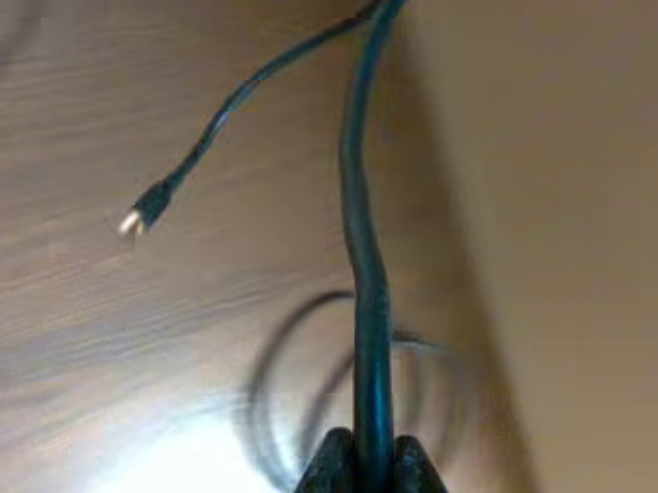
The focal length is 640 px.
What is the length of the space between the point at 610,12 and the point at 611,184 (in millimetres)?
127

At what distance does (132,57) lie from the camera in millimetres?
430

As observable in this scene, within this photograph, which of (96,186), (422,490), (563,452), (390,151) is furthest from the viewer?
(563,452)

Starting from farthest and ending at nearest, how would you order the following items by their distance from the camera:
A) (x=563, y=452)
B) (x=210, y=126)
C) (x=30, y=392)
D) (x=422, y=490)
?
1. (x=563, y=452)
2. (x=210, y=126)
3. (x=30, y=392)
4. (x=422, y=490)

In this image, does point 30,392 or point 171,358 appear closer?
point 30,392

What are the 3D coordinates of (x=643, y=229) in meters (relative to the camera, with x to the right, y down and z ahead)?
(0.240, -0.013, 0.467)

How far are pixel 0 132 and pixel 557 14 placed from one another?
0.39m

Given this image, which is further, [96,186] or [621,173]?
[621,173]

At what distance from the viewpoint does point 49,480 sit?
383 millimetres

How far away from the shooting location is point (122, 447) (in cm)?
40.7

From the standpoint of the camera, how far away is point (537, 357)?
0.59 meters

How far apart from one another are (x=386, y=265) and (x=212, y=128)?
185 millimetres

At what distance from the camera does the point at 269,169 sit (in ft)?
1.59

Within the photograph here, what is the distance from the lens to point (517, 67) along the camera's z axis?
0.50 m

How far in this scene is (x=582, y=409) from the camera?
1.858 feet

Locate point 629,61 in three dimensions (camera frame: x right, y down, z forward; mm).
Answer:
(214, -132, 435)

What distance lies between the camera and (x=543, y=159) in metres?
0.51

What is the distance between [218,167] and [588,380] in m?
0.37

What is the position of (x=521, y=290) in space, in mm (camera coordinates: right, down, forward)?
(178, 41, 575)

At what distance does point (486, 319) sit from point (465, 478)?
0.15 meters

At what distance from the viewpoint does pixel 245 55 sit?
0.48m

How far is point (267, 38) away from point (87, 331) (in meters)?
0.25
